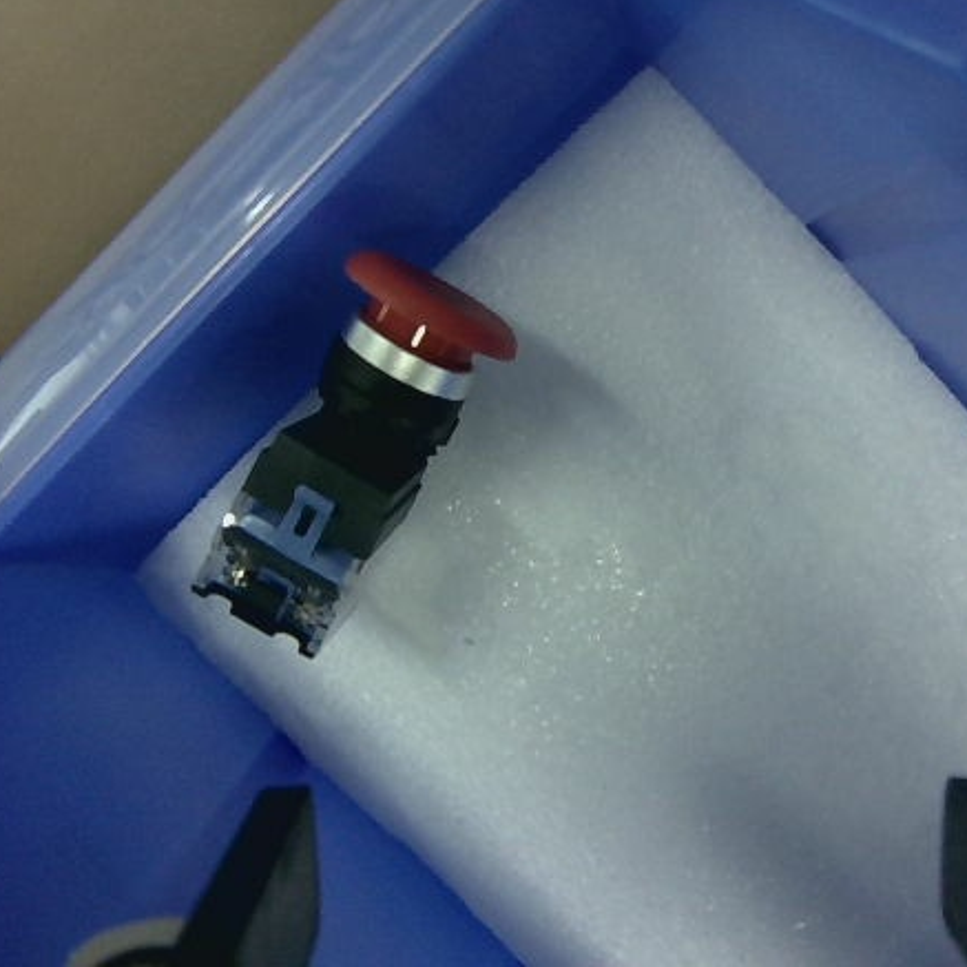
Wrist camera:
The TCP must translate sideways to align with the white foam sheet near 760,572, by 37 mm right.
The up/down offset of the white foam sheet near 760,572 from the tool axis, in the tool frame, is 18 mm up.
